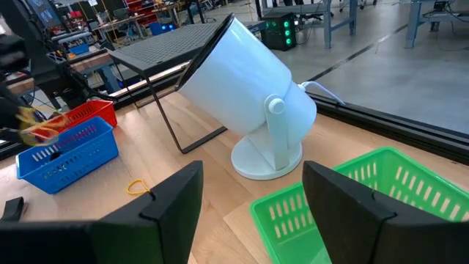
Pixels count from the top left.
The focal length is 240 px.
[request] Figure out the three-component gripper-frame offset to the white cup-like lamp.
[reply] Left by 0.9 cm; up by 1.9 cm; forward by 14.2 cm
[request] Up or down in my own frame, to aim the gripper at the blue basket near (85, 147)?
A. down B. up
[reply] A.
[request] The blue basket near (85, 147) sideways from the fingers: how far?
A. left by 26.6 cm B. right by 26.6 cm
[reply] A.
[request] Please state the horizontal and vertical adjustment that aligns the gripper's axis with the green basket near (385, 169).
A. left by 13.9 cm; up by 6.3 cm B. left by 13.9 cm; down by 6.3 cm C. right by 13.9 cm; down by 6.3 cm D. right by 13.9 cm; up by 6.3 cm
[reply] C.
